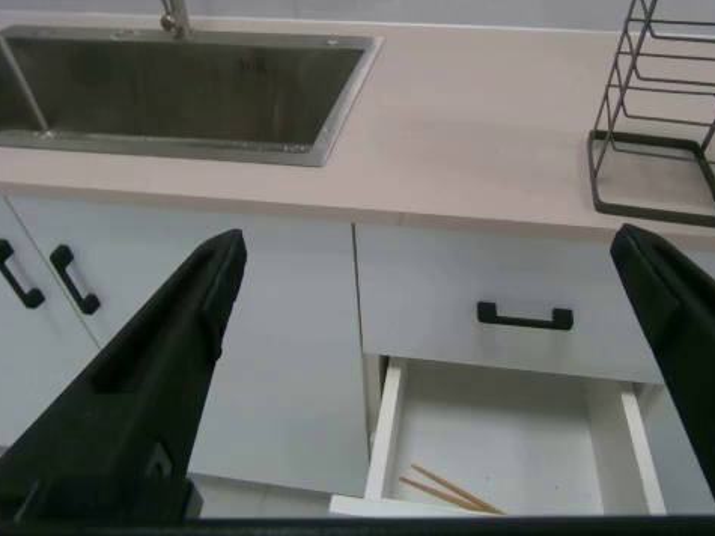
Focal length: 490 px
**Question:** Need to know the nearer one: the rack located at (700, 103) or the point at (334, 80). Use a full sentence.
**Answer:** Weighing the rack located at (700, 103) against the point at (334, 80) for camera distance, the nearer is the rack located at (700, 103).

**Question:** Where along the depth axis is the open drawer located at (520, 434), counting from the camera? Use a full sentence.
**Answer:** Along the camera's viewing axis, the open drawer located at (520, 434) is 27.3 inches out.

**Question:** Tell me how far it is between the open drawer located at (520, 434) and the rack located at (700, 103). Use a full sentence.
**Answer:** From the open drawer located at (520, 434) to the rack located at (700, 103) it is 20.2 inches.

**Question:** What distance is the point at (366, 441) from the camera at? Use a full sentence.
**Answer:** The point at (366, 441) has a depth from the camera of 29.1 inches.

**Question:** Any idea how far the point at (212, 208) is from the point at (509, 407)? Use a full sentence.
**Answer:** distance from the point at (212, 208) to the point at (509, 407) is roughly 20.2 inches

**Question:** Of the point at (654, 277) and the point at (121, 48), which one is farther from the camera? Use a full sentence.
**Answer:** Of the pair the point at (121, 48) and the point at (654, 277), the one farther out is the point at (121, 48).

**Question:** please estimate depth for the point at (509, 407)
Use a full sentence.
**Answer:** The z-distance from the camera to the point at (509, 407) is 28.5 inches.

